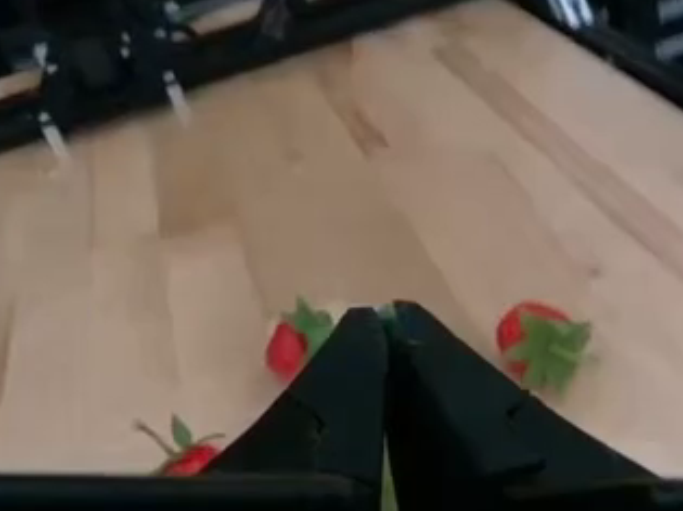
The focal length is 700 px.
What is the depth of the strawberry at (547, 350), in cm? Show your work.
Actual size ≈ 3.5 cm
Endpoints: (497, 325), (577, 365)
Size in pixels = √((577 - 497)² + (365 - 325)²) = 89 px
Distance from the camera = focal length · actual size / size in pixels = 700 · 3.5 / 89 = 27.5 cm
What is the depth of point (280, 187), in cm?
46.0
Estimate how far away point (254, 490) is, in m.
0.036
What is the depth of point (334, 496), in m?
0.035
